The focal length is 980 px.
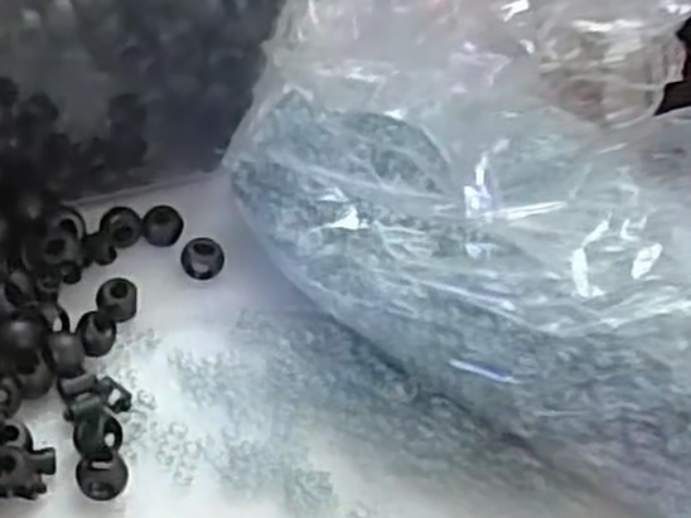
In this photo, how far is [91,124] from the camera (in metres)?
0.386

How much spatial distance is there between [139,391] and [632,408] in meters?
0.164

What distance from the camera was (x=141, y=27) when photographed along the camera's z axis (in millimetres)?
364

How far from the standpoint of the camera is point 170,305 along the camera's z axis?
0.400 meters

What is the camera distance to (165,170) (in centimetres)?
43.7

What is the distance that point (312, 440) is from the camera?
364 millimetres

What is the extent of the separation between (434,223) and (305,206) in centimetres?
5.0

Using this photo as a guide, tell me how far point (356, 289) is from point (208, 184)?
3.95 inches

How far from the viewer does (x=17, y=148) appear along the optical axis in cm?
37.9

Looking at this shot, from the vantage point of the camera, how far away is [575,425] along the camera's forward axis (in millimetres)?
357

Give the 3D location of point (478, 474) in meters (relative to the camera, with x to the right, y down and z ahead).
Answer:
(0.043, 0.076, 0.368)

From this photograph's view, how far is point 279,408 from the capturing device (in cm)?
36.9

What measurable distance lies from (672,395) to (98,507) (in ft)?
0.616

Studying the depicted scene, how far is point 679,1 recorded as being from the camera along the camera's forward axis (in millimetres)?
490

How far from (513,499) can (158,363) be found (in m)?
0.134

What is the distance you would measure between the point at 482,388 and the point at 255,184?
118 mm

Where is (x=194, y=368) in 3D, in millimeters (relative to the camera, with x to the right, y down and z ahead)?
(-58, 42, 375)

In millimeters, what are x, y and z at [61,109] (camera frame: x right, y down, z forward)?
(-110, -60, 374)
